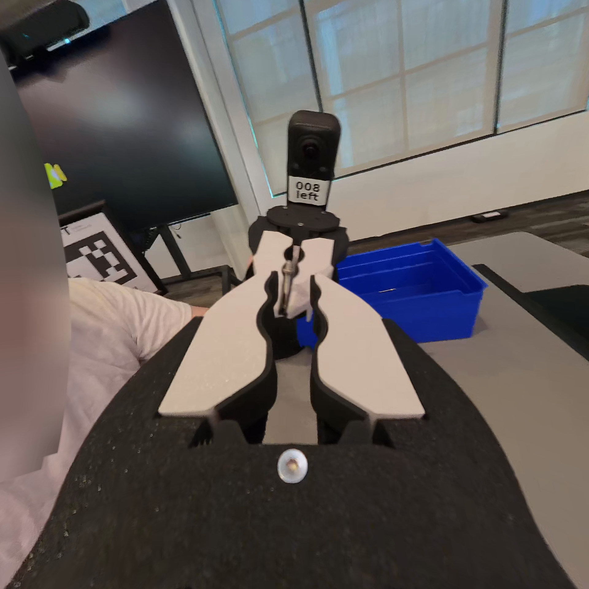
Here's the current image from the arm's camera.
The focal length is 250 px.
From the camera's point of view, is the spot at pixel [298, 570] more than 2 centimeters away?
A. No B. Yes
B

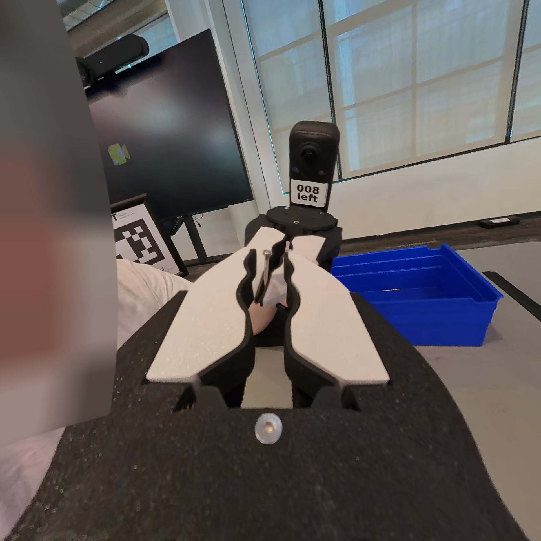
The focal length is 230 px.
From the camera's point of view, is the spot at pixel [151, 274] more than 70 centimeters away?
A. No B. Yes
A

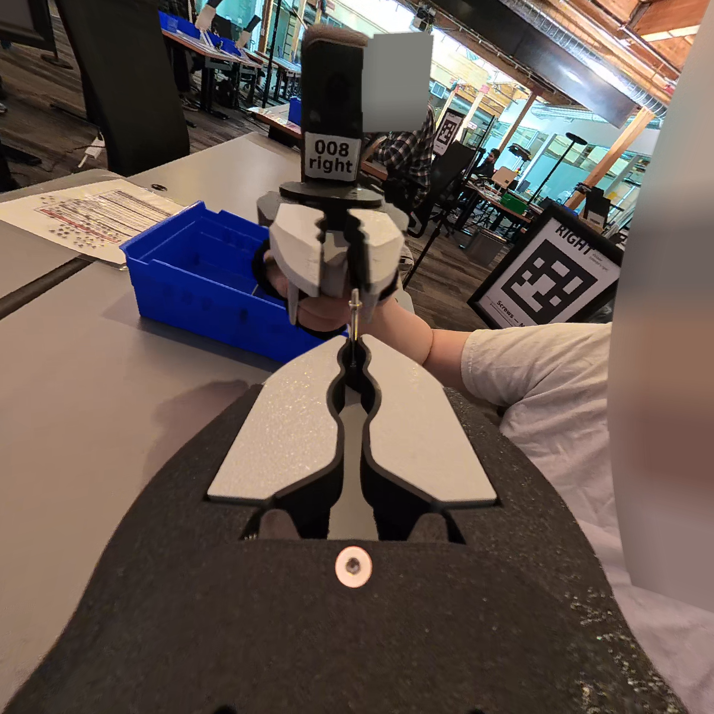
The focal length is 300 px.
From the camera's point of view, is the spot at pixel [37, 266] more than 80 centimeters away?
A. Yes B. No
B

